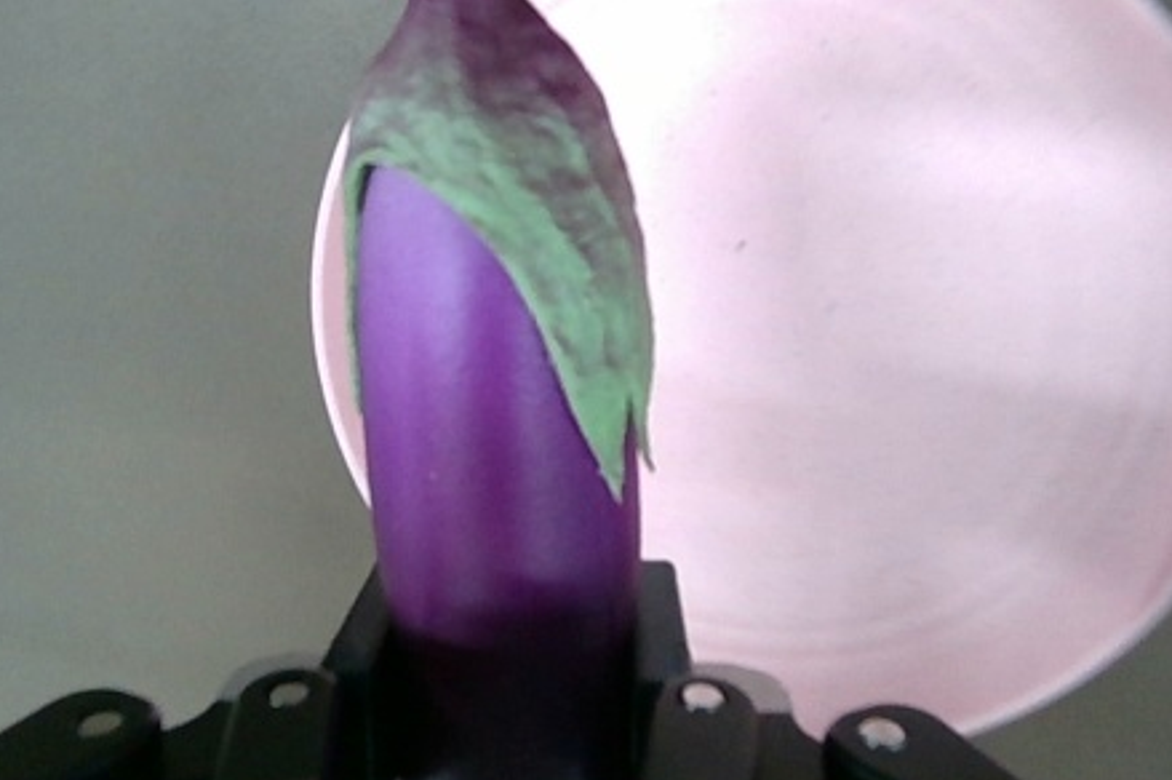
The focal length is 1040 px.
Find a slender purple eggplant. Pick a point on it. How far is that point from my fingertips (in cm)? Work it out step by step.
Where the fingertips would meet: at (522, 656), depth ≈ 16.4 cm
Slender purple eggplant: at (492, 225), depth ≈ 10.6 cm
Ahead = object depth - fingertip depth = 10.6 - 16.4 = -5.8 cm
Right of the fingertips ≈ 0.1 cm
Down from the fingertips ≈ -6.6 cm
Straight-line distance = sqrt(ahead^2 + right^2 + down^2) = sqrt((-5.8)^2 + 0.1^2 + (-6.6)^2) = 8.8 cm
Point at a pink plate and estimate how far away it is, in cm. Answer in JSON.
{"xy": [967, 281], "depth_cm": 21.7}
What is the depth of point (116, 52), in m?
0.26
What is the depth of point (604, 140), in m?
0.12
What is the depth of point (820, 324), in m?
0.23
